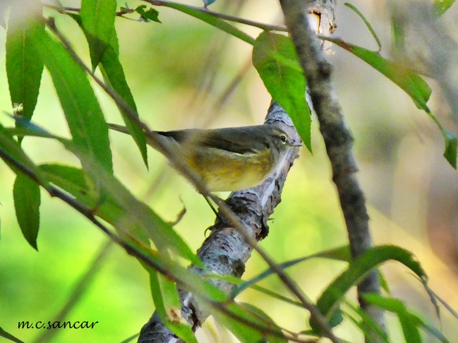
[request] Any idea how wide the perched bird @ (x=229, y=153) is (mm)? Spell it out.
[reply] Thirty-six millimetres
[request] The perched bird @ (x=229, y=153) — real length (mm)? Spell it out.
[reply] One hundred ten millimetres
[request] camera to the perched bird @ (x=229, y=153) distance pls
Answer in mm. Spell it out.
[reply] Four hundred forty-one millimetres
